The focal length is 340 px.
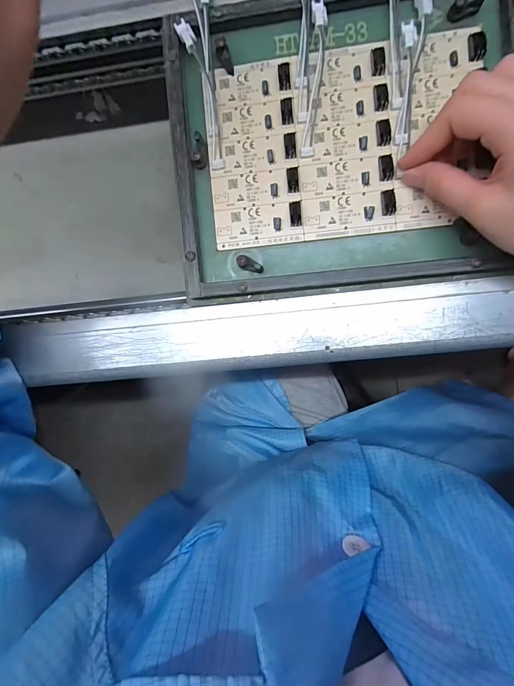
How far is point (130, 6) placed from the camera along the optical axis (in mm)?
245

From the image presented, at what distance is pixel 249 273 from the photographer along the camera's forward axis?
0.254 meters

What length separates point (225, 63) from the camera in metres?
0.247

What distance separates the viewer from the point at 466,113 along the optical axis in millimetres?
185

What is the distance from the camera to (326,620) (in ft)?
0.562

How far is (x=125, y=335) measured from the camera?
0.846 ft

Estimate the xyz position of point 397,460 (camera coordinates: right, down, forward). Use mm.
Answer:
(133, 110, 314)

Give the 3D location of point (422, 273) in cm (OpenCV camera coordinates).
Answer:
(11.4, -4.8, 23.0)

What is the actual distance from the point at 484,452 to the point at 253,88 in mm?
490

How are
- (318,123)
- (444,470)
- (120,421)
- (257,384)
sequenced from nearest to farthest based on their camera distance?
(318,123), (444,470), (257,384), (120,421)

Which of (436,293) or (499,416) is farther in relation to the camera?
(499,416)

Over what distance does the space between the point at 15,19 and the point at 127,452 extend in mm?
1152

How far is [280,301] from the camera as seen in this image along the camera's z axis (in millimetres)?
248

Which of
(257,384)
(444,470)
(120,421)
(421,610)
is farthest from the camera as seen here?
(120,421)

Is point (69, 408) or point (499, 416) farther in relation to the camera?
point (69, 408)

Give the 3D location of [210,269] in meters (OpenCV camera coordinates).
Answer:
(-0.035, -0.056, 0.257)

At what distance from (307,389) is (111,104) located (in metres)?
0.411

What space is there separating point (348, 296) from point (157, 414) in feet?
3.381

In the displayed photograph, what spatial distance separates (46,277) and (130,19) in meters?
0.254

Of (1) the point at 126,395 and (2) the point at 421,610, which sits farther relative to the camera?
(1) the point at 126,395

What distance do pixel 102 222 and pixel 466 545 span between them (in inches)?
18.26

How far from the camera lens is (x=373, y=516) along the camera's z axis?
26.6cm

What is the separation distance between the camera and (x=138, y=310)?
26.6 centimetres
